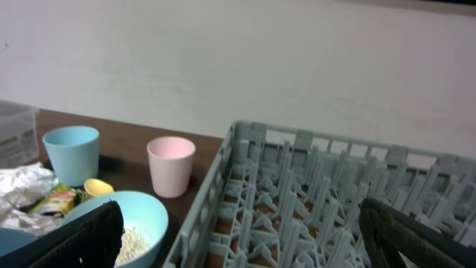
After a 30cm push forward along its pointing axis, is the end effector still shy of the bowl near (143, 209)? no
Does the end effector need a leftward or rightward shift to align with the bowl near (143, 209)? That's left.
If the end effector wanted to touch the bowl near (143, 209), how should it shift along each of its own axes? It's 12.8cm left, 16.2cm down and 18.4cm forward.
